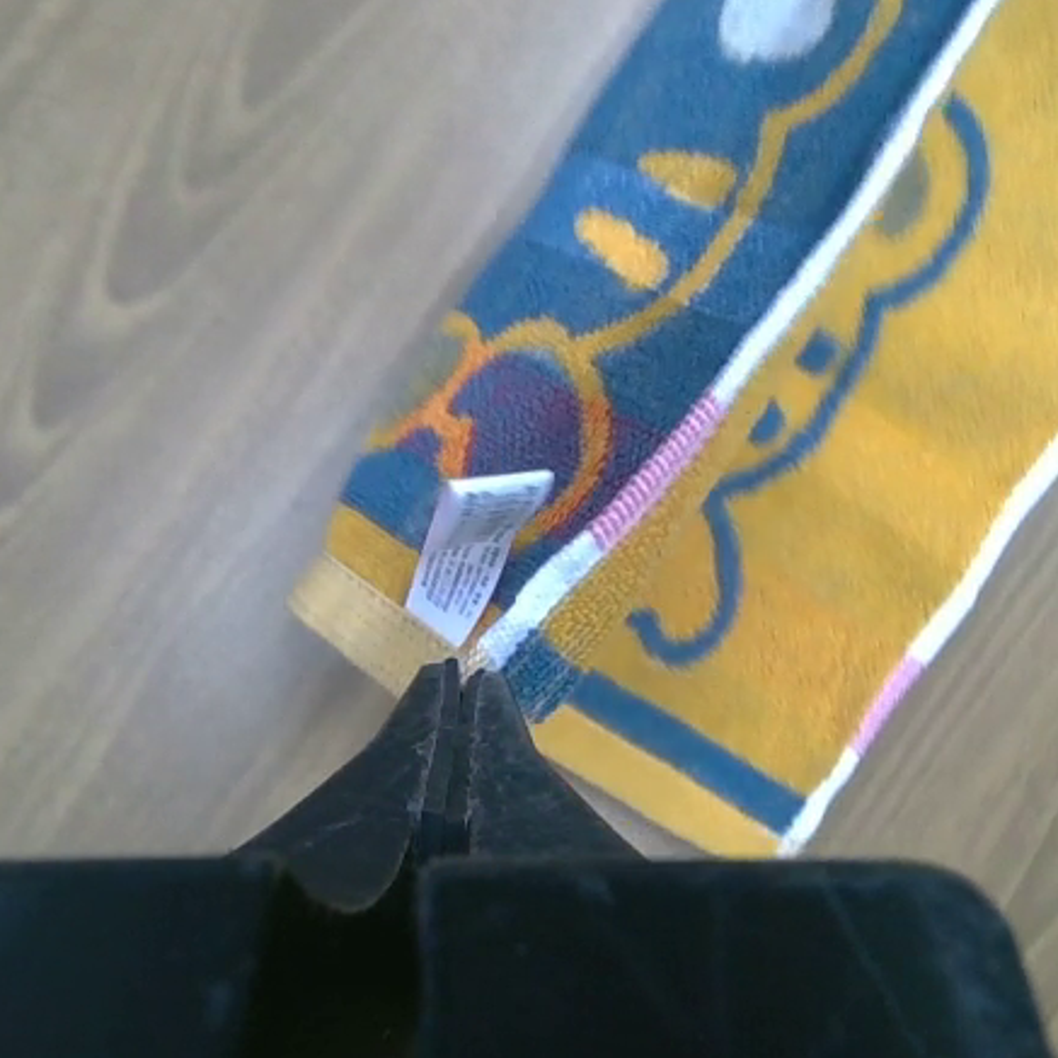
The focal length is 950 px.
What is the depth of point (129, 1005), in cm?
3.1
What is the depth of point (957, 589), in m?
0.240
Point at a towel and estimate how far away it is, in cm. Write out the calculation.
Location: (817, 301)
Opposite edges: (565, 156), (1042, 488)
Span in the image = √((1042 − 565)² + (488 − 156)²) = 581 px
True span ≈ 14.6 cm
Distance from the camera = focal length × true span ÷ span in the image = 950 × 14.6 ÷ 581 = 23.9 cm
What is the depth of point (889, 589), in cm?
23.8
